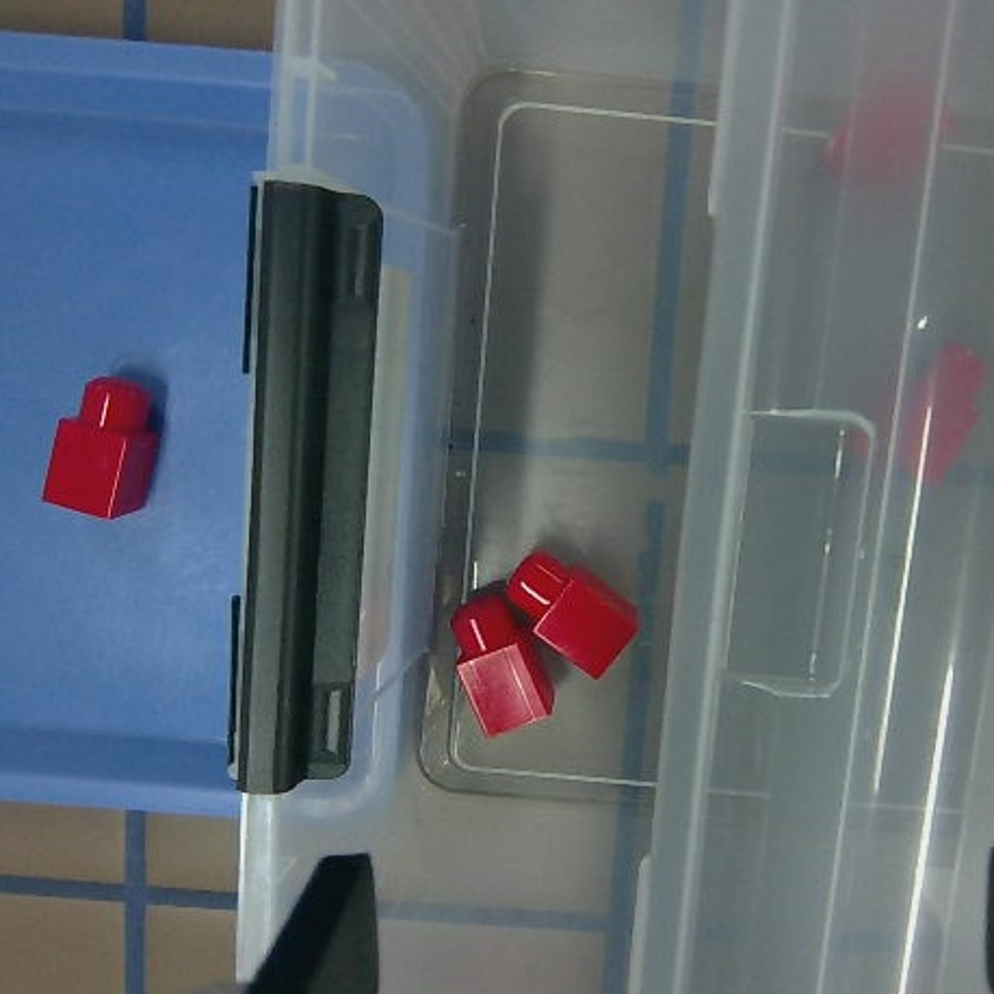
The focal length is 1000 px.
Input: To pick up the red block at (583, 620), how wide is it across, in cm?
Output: 3.6 cm.
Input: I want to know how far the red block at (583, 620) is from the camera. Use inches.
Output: 17.0 in.
